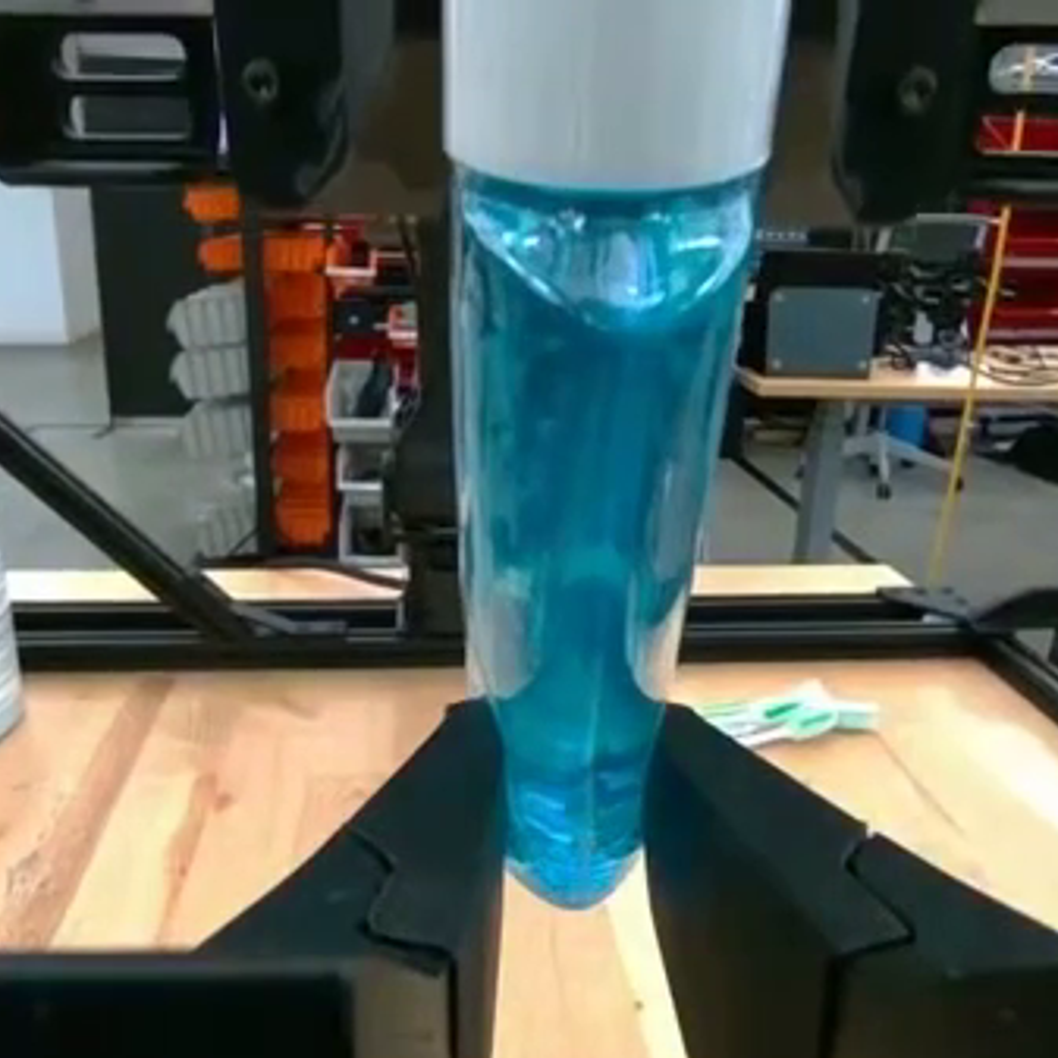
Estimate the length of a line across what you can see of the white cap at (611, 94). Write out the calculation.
Real size ≈ 2.3 cm
Edges: (447, 94), (777, 94)
Apparent size = 777 − 447 = 330 px
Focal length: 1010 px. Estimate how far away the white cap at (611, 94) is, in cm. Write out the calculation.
Distance = focal length × real size ÷ apparent size = 1010 × 2.3 ÷ 330 = 7.0 cm
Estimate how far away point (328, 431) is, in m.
2.62
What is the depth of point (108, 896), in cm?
44.7
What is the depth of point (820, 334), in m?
2.24
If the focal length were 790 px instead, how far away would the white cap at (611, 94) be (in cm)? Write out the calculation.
Distance = focal length × real size ÷ apparent size = 790 × 2.3 ÷ 330 = 5.5 cm
